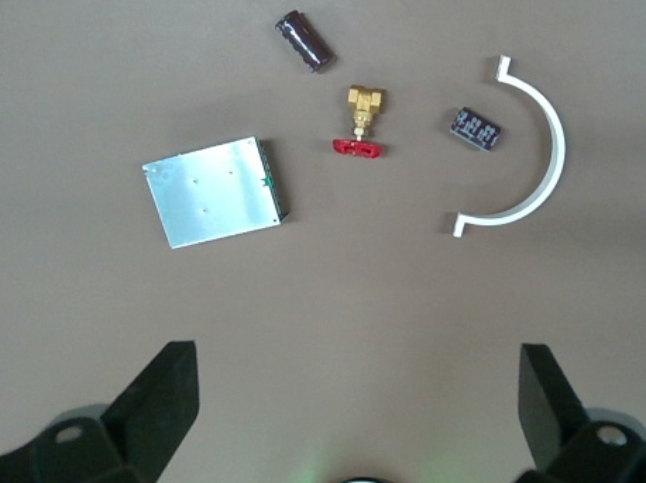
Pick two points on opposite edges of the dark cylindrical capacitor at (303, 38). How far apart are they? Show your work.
True size ≈ 6.6 cm
Edges: (285, 15), (325, 66)
Size in pixels = √((325 − 285)² + (66 − 15)²) = 65 px
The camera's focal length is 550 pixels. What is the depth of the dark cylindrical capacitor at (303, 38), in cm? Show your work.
Distance from the camera = focal length × true size ÷ size in pixels = 550 × 6.6 ÷ 65 = 55.8 cm
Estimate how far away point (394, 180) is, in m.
0.610
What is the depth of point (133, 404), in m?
0.117
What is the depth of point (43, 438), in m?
0.105
